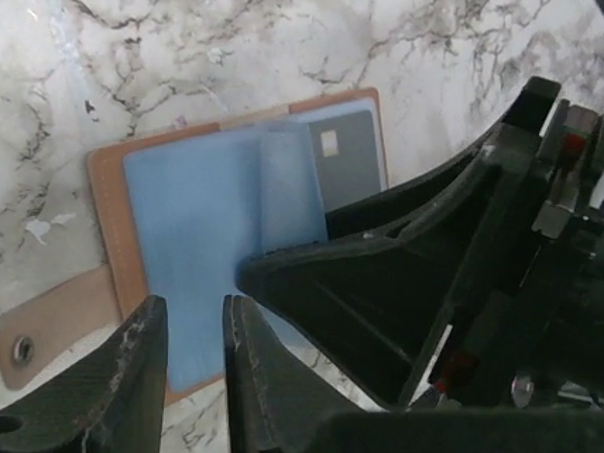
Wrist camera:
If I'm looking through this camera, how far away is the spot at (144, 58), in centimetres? 22
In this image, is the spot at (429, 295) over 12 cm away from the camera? yes
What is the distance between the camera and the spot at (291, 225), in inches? 10
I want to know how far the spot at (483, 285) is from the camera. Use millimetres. 176
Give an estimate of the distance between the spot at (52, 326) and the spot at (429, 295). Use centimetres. 13
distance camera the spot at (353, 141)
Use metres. 0.30
